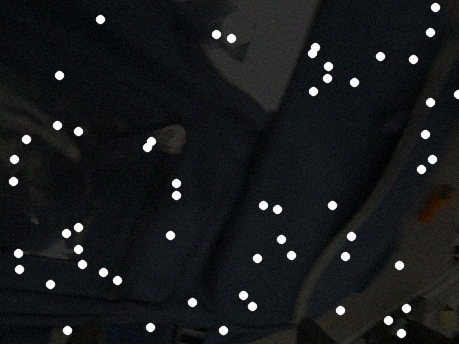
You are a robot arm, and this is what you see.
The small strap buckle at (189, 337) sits five inches from the gripper's fingertips.
